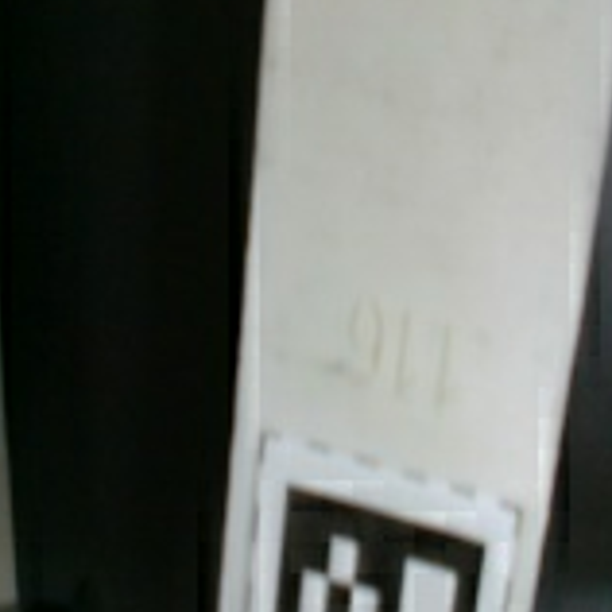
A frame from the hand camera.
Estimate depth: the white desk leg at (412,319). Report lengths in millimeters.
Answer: 56 millimeters.
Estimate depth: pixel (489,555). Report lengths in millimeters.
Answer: 60 millimeters.
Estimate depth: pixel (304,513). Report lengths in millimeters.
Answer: 60 millimeters.
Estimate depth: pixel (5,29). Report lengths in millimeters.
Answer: 86 millimeters.
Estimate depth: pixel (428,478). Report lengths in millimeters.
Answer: 58 millimeters.
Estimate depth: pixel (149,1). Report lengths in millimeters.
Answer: 85 millimeters.
